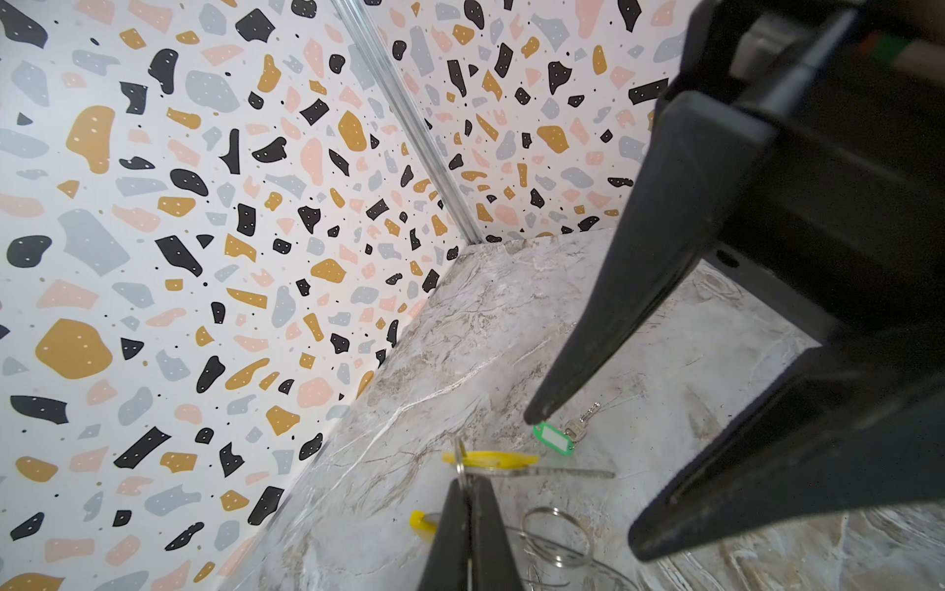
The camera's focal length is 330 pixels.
the green plastic tag near column 549, row 436 side relative to gripper (left/right): Right.
fingertip plane to the green plastic tag near column 549, row 436: 203 millimetres.
